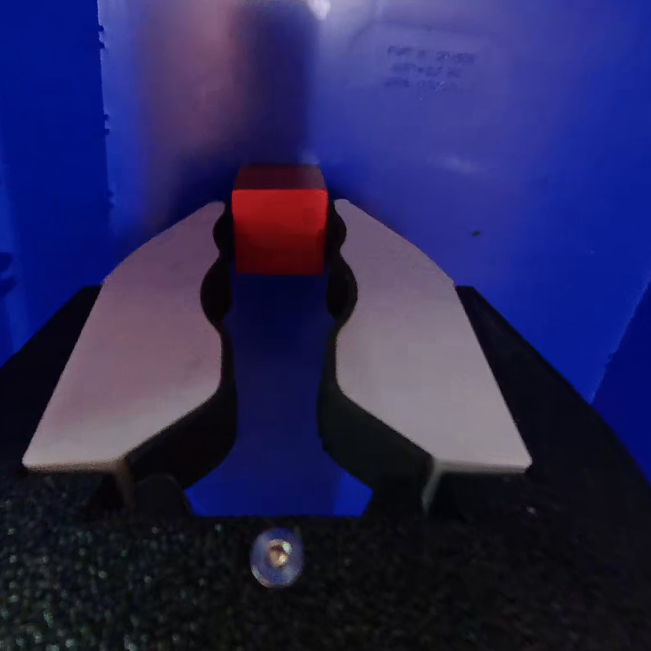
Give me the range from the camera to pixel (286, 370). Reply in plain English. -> The distance from the camera to pixel (286, 370) is 17.7 centimeters.
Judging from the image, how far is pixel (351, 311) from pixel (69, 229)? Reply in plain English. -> The segment joining pixel (351, 311) and pixel (69, 229) has a length of 7.8 centimeters.
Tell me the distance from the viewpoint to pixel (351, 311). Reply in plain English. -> Looking through the camera, pixel (351, 311) is about 9.1 centimeters away.
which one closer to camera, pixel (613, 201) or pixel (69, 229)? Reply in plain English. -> Of pixel (69, 229) and pixel (613, 201), the one nearer the lens is pixel (69, 229).
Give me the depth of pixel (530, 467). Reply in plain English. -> Pixel (530, 467) appears at a camera distance of 6.9 centimeters.
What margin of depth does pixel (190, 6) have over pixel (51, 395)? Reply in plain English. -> Depth-wise, pixel (190, 6) exceeds pixel (51, 395) by 3.5 centimeters.
